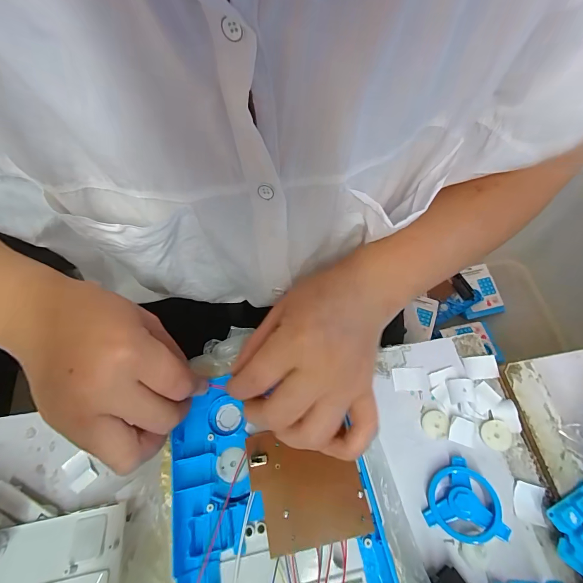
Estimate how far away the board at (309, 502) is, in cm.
22.4
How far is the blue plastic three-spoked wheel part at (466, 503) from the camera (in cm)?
24.6
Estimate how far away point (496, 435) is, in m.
0.27
